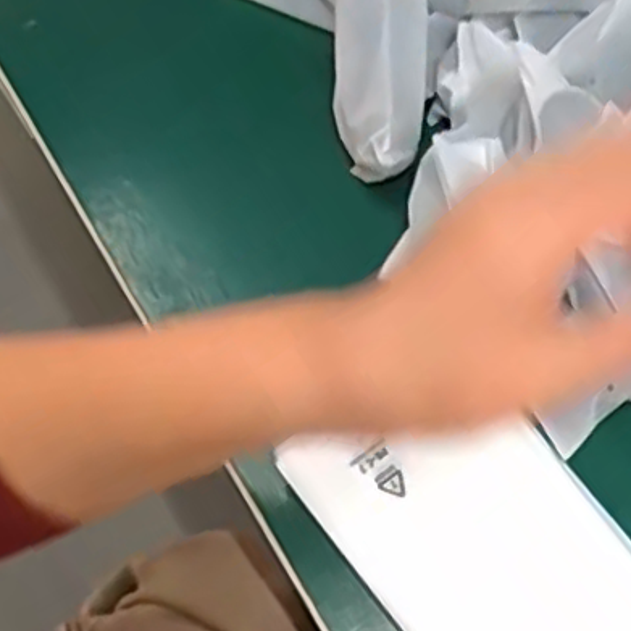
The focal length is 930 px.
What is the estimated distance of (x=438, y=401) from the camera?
10.30 inches

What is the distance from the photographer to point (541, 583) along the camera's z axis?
38.2cm

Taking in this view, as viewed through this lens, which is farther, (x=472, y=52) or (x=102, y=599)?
(x=102, y=599)

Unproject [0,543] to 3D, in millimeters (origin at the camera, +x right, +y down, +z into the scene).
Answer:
(-118, 86, 362)

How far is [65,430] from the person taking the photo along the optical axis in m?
0.313

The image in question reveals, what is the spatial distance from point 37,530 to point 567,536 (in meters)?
0.212

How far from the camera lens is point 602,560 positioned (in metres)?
0.382

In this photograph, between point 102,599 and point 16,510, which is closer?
point 16,510

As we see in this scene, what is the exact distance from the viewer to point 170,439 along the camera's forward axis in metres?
0.307

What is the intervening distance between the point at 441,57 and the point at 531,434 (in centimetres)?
20.3

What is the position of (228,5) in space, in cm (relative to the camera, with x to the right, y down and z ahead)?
(-5.1, -18.3, 55.0)

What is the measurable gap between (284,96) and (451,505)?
0.861 feet

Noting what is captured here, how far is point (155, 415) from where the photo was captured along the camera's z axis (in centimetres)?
30.1

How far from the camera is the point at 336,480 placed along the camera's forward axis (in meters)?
0.394

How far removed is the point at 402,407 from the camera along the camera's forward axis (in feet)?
0.875

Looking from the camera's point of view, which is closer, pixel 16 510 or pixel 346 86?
pixel 16 510

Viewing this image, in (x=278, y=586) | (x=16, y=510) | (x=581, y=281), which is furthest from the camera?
(x=278, y=586)

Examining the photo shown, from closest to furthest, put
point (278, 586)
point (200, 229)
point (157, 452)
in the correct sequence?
point (157, 452), point (278, 586), point (200, 229)

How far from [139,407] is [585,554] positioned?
0.199 metres

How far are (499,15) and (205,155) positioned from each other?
21.3cm

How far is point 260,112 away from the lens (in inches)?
21.85

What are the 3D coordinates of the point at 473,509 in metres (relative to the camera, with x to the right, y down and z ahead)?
(0.067, 0.081, 0.392)

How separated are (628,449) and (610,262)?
25.1 centimetres
